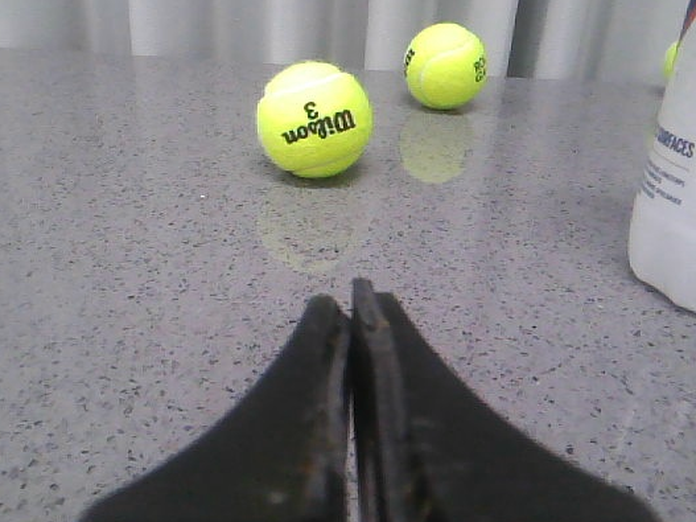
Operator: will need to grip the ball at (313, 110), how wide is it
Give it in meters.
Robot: 0.066
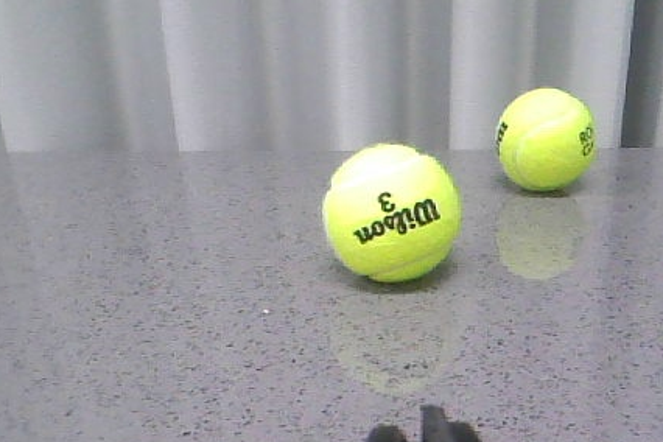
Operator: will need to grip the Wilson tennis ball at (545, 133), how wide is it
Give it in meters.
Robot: 0.065
